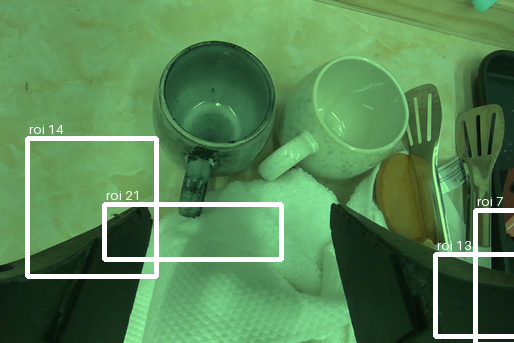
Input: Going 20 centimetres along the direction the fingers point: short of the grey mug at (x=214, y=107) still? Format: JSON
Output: {"answer": false}
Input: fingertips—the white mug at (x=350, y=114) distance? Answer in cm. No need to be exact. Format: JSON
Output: {"answer_cm": 19}
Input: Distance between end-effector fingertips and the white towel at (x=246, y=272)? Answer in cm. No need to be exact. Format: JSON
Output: {"answer_cm": 5}
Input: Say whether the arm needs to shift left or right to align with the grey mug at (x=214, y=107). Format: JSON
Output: {"answer": "left"}
